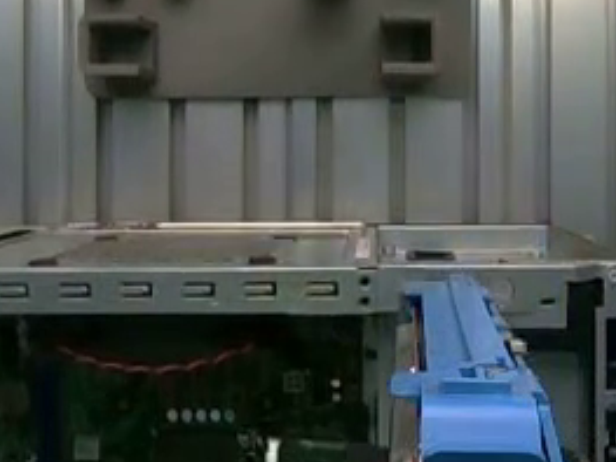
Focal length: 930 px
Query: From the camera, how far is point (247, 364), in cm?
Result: The distance between the lens and point (247, 364) is 49.9 centimetres.
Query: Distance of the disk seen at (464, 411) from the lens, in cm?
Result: The camera is separated from the disk seen at (464, 411) by 13.8 centimetres.
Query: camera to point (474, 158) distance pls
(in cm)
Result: Relative to the camera, point (474, 158) sits at a depth of 49.7 centimetres.
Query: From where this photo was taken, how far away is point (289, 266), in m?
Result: Relative to the camera, point (289, 266) sits at a depth of 0.340 metres.
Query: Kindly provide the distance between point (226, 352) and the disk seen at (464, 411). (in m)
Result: As the crow flies, point (226, 352) to the disk seen at (464, 411) is 0.363 metres.
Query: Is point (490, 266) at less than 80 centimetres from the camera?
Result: yep
